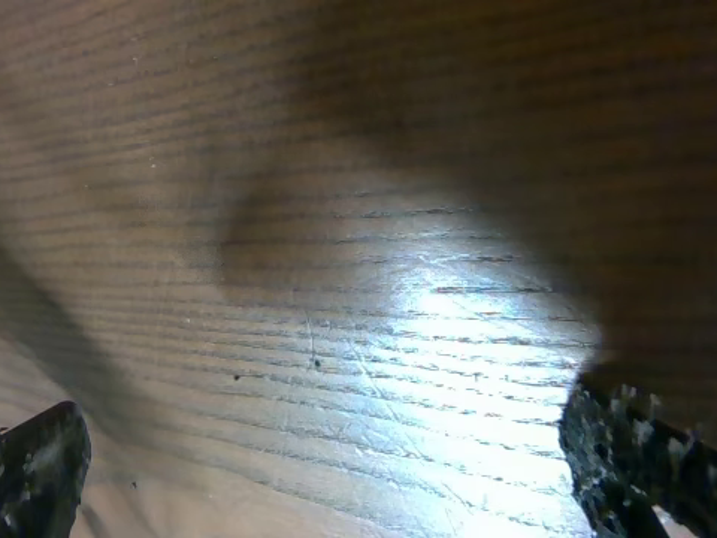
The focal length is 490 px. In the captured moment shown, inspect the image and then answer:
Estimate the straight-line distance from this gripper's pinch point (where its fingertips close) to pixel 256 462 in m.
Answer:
0.051

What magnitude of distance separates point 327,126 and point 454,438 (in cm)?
7.3

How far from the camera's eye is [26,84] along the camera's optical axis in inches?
4.60

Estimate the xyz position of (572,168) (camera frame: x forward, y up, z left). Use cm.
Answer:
(8.4, 1.7, -3.5)

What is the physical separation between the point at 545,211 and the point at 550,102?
0.018 meters

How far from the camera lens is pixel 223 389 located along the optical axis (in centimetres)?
13.0

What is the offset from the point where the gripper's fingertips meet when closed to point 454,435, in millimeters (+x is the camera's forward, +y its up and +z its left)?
(16, -3, -30)

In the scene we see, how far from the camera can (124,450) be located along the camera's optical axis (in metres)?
0.158

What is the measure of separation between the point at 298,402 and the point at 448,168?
0.070 meters

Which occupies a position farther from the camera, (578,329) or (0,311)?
(0,311)

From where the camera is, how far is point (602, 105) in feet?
0.259

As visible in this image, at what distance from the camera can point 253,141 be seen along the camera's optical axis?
101 mm

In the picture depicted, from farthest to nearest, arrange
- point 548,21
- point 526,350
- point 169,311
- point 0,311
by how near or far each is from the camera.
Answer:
point 0,311 > point 169,311 > point 526,350 > point 548,21

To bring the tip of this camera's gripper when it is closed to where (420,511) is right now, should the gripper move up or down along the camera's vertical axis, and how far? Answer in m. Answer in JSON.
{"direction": "down", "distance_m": 0.026}

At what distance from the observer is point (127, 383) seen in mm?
144

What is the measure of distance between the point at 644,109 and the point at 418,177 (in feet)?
0.120

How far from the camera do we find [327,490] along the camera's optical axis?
0.130m

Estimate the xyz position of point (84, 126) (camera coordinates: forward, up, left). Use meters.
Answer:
(0.115, 0.036, 0.069)

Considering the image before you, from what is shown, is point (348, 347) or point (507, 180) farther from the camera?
point (348, 347)

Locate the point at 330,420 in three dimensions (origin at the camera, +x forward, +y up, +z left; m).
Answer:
(0.121, -0.038, 0.007)

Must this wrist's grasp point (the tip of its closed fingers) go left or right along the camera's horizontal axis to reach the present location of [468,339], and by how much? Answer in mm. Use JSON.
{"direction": "right", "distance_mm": 31}

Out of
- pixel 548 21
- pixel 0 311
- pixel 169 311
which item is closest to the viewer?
pixel 548 21

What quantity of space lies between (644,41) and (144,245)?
112 mm

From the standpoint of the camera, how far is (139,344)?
136 mm

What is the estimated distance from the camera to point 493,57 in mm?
81

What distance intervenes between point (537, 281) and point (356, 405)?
5.1cm

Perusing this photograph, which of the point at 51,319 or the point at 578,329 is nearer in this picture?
the point at 578,329
